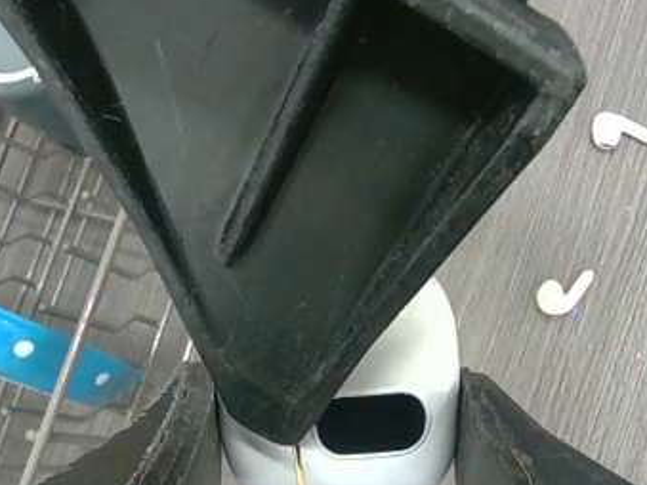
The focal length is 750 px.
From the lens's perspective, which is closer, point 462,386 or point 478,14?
point 478,14

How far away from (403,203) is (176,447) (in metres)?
0.044

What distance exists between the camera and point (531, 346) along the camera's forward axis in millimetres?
375

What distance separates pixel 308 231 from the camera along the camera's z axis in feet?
0.341

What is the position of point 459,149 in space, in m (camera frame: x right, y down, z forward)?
(0.017, -0.011, 0.093)

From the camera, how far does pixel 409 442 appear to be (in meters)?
0.125

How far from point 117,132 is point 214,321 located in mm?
31

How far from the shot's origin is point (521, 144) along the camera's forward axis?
0.248 feet

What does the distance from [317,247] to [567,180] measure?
0.320 m

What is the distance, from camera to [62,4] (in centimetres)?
9.3

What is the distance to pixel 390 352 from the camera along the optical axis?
0.406 ft

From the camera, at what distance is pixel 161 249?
0.106 meters

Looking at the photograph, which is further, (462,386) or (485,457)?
(462,386)

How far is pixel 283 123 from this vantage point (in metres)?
0.095

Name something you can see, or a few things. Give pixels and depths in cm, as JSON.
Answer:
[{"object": "white charging case", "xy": [369, 474], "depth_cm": 12.6}]

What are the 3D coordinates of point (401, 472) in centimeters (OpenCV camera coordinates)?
(1.3, 4.0, 12.6)

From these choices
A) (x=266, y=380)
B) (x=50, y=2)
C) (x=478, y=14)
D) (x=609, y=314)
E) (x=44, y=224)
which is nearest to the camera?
(x=478, y=14)
